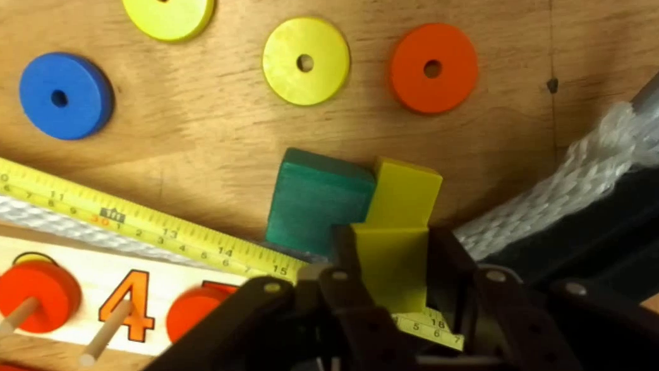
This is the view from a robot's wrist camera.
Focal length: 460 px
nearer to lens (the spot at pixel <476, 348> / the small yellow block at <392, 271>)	The spot at pixel <476, 348>.
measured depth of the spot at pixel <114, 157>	21.6 cm.
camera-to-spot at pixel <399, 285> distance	17.2 cm.
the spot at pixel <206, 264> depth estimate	21.8 cm.
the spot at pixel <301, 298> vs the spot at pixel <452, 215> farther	The spot at pixel <452, 215>.
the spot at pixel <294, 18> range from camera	19.9 cm.
